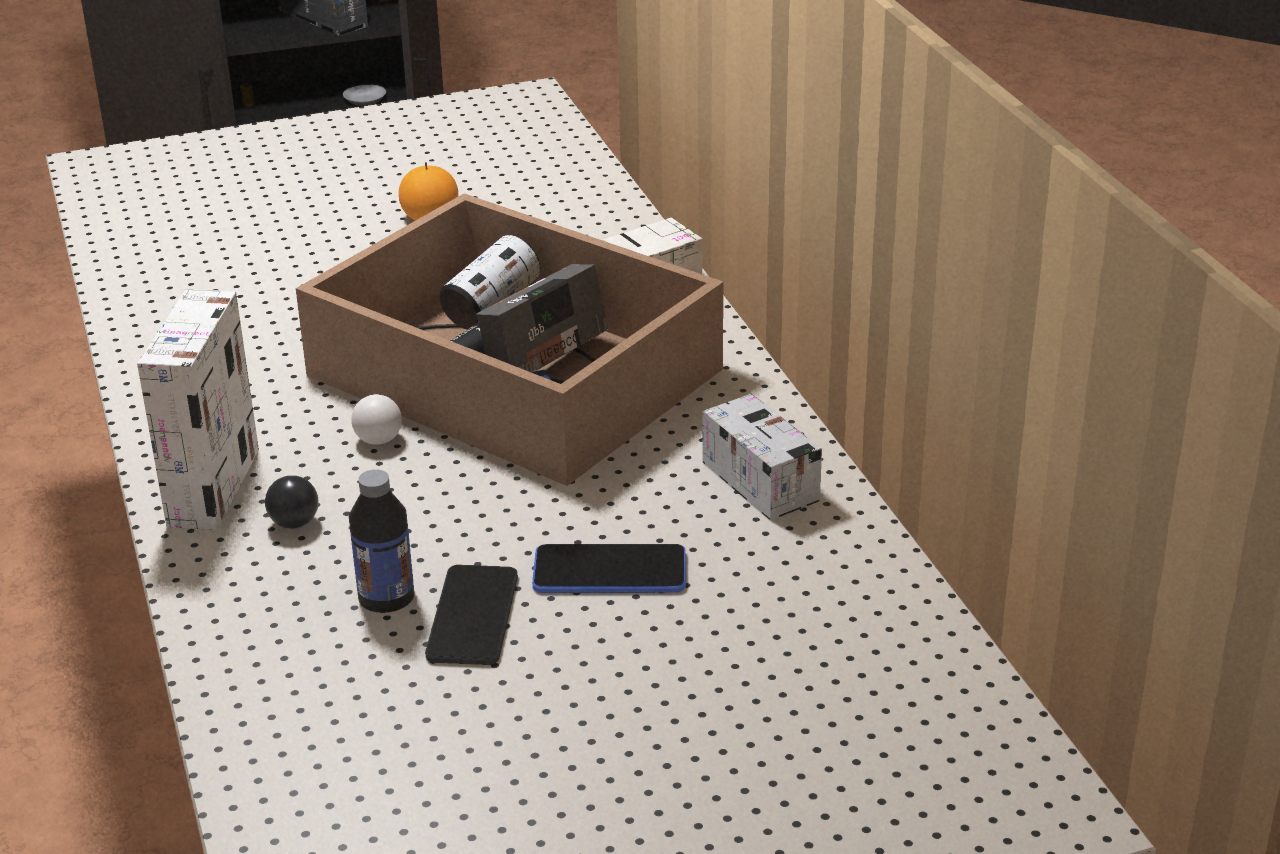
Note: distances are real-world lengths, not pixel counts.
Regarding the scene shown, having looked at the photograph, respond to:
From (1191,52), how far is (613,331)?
9.408ft

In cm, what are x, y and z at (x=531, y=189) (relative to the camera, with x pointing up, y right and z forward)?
(33.3, -15.2, 283.1)

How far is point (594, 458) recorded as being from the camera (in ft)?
7.376

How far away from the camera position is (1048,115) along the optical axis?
459.2 centimetres

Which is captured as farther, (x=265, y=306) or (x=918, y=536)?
(x=265, y=306)

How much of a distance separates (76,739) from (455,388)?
98.9cm

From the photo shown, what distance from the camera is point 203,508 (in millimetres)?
2147

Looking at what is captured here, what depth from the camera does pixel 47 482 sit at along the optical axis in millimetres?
3424

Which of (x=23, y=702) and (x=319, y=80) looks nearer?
(x=23, y=702)

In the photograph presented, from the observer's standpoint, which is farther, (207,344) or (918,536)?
(918,536)

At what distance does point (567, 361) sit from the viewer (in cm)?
243.5

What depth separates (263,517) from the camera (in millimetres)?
2180

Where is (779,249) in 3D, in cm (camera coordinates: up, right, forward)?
(23.4, 18.4, 266.2)

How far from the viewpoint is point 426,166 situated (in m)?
2.716

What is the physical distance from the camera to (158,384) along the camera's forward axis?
206.6 cm

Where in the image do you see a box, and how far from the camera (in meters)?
(762, 456), 2.137 meters

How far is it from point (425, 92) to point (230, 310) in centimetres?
187.7

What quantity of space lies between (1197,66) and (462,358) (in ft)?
10.160
